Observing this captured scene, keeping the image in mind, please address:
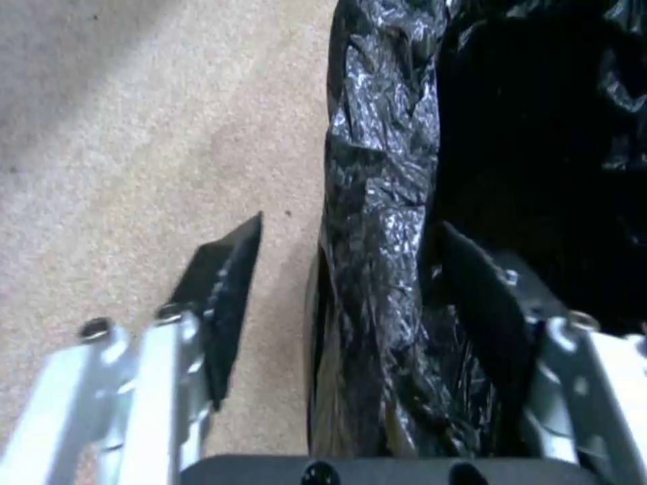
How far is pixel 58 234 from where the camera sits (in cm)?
30.3

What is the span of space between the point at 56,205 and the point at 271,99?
0.228 metres

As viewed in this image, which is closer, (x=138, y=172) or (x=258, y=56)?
(x=138, y=172)

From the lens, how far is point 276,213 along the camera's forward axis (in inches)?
13.54

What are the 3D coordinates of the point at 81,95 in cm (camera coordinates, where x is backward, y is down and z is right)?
(-33.9, -11.4, -25.4)

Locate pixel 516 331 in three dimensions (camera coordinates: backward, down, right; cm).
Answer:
(-8.7, 1.8, 5.2)

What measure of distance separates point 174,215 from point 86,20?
206 mm

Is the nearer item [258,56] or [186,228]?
[186,228]

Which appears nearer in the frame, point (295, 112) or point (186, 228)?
point (186, 228)

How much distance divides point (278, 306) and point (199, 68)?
22.4 centimetres

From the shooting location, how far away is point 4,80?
33.5 centimetres

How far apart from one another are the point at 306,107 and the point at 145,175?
0.182 metres

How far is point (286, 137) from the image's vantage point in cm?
36.8

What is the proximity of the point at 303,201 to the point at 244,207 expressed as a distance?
0.061 m

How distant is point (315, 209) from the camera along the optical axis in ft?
1.142

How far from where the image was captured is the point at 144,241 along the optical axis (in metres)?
0.316

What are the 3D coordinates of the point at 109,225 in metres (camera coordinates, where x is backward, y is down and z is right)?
(-0.313, -0.011, -0.206)

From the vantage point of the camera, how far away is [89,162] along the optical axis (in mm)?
324

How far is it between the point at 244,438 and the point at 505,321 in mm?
263

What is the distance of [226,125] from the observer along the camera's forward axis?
1.182ft

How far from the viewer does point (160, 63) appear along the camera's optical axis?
0.363 m
